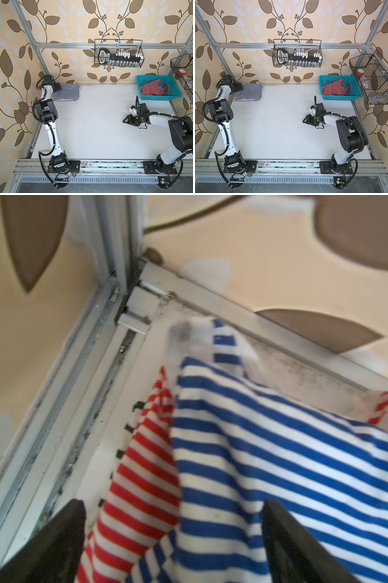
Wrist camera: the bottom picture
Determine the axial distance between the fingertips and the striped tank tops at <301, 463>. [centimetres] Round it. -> 2 cm
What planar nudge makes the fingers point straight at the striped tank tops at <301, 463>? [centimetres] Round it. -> 6 cm right; 1 cm up
